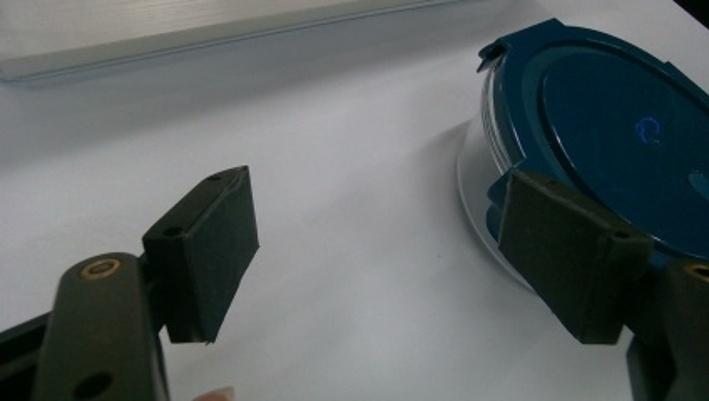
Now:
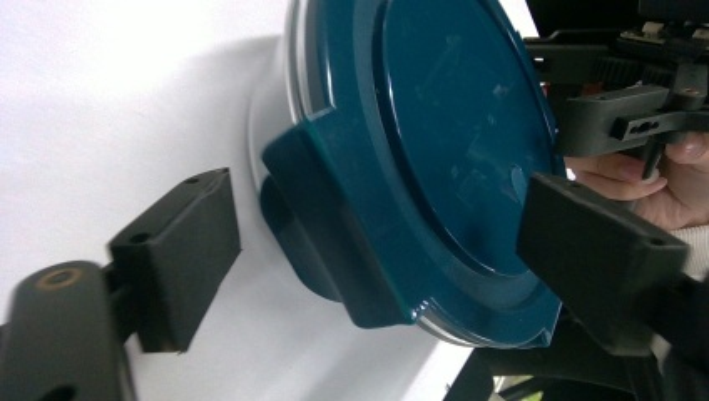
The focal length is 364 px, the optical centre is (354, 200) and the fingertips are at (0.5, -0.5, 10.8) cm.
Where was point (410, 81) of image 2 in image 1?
[574, 127]
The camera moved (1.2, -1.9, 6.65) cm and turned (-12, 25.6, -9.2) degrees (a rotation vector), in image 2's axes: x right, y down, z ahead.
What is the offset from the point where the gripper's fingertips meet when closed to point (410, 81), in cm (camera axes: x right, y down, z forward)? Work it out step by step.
Same point in image 1: (574, 127)
Lens distortion: small
With the camera's turn undone = (574, 127) rotated by (12, -25.6, 9.2) degrees = (409, 81)
Shift in x = 409 - 410 = -1 px, too small to triangulate
Depth ~ 9.9 cm
Right of the camera = (x - centre x) * depth / focal length = (410 - 354) * 9.9 / 364 = 1.5 cm
Down from the camera = (y - centre y) * depth / focal length = (81 - 200) * 9.9 / 364 = -3.2 cm
Offset = (right, down, depth) - fingertips = (1.5, -3.2, 9.9) - (0.5, -0.5, 10.8) = (1.0, -2.7, -0.9) cm
Between the fingers? no
